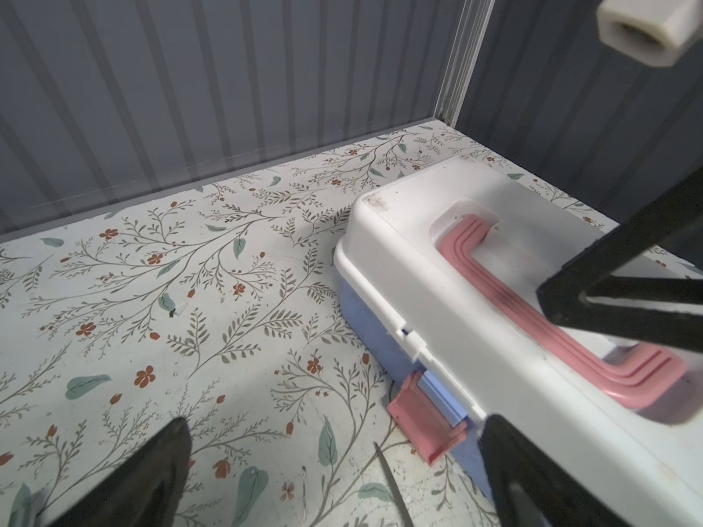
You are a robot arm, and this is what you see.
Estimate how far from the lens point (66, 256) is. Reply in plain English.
The depth is 12.3 in.
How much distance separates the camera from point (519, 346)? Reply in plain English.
It's 6.0 in away.
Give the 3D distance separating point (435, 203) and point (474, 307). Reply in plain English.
Somewhere around 3.2 in.
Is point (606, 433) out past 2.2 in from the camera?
Yes.
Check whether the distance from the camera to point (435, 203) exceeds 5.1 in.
Yes.
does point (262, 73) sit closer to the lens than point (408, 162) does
Yes.
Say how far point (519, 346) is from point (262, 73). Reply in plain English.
Looks like 17.7 in.
